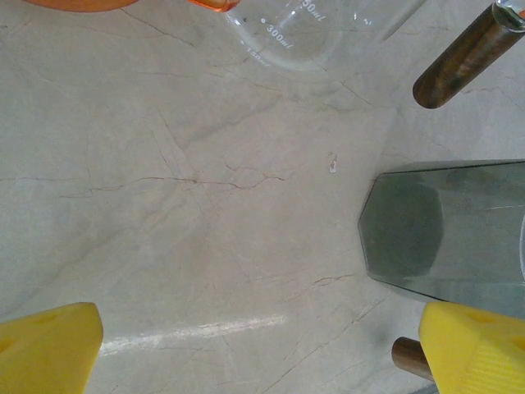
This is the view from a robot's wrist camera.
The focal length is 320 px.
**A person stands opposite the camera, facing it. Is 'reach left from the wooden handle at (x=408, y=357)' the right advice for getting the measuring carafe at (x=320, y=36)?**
no

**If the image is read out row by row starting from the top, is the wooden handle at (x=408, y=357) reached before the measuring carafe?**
no

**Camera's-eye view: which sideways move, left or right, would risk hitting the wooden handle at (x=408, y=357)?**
right

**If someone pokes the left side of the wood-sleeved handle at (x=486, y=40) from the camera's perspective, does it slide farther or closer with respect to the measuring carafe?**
farther

